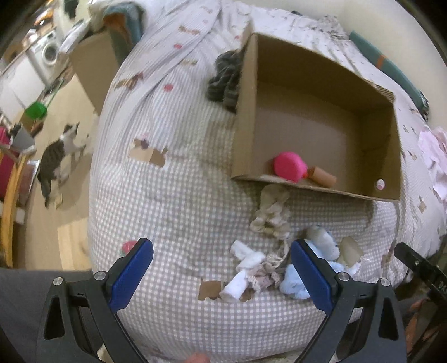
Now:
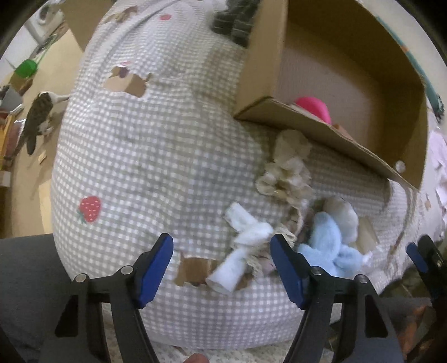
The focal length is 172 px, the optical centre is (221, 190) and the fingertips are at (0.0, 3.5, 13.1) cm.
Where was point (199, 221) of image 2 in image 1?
[212, 255]
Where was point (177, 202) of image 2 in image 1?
[196, 243]
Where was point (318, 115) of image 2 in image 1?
[293, 166]
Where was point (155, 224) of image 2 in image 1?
[181, 259]
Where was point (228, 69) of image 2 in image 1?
[224, 138]
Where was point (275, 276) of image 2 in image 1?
[273, 290]
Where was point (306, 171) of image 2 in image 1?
[286, 212]
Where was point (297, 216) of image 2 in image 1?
[284, 245]
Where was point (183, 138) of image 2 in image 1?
[197, 199]
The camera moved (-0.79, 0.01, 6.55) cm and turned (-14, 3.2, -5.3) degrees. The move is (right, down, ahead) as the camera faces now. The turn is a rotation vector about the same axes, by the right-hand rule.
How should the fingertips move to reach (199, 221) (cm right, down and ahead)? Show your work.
Match in image 1: (212, 255)
Lens distortion: too large to triangulate
Depth ≈ 14.2 cm
Right of the camera = (x - centre x) * depth / focal length = (199 - 221) * 14.2 / 172 = -1.8 cm
Down from the camera = (y - centre y) * depth / focal length = (221 - 190) * 14.2 / 172 = 2.6 cm
From the fingertips = (right, down, depth) - fingertips = (-1.8, 2.6, 14.2) - (0.0, 3.5, 13.1) = (-1.8, -0.9, 1.1) cm
Is that point where the fingertips would close? maybe
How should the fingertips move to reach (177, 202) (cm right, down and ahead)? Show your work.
Match in image 1: (196, 243)
Lens distortion: small
Without the rotation = (196, 243) rotated by (14, -3.2, 5.3) degrees = (185, 197)
Parallax in x = 185 - 177 = 8 px, too small to triangulate
Depth ≈ 13.9 cm
Right of the camera = (x - centre x) * depth / focal length = (177 - 221) * 13.9 / 172 = -3.6 cm
Down from the camera = (y - centre y) * depth / focal length = (202 - 190) * 13.9 / 172 = 1.0 cm
From the fingertips = (right, down, depth) - fingertips = (-3.6, 1.0, 13.9) - (0.0, 3.5, 13.1) = (-3.6, -2.5, 0.8) cm
Is that point where the fingertips would close? no
